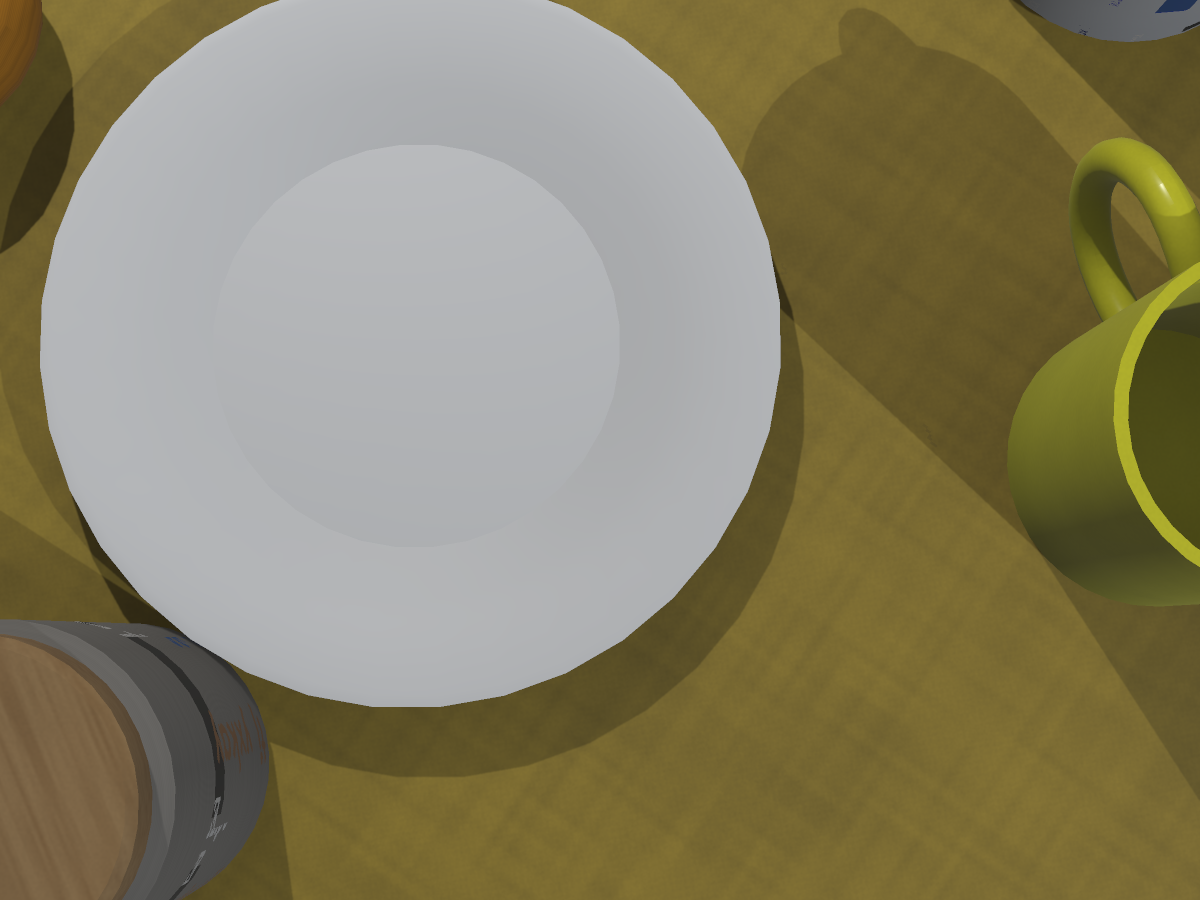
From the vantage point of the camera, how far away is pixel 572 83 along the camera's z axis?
1.591 feet

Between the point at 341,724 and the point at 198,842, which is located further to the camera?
the point at 341,724

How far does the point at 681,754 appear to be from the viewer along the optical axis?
18.99 inches

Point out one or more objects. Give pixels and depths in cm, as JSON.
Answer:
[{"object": "plate", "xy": [410, 345], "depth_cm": 48.9}]

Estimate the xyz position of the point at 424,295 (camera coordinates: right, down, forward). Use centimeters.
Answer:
(-4.5, -4.0, 49.0)

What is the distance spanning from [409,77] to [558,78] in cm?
3.9

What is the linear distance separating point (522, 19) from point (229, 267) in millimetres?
99

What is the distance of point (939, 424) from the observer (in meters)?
0.491

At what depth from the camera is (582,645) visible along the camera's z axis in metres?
0.466

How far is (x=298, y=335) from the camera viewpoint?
48.9 centimetres

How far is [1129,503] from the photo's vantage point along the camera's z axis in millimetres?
393

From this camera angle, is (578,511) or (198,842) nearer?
(198,842)

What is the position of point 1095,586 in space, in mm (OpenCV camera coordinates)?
(124, 34, 475)

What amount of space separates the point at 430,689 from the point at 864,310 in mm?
148

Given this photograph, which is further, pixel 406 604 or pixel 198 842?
pixel 406 604

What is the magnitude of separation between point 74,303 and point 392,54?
0.336 ft

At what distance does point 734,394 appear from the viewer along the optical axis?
47.5cm

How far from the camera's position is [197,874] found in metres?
0.421
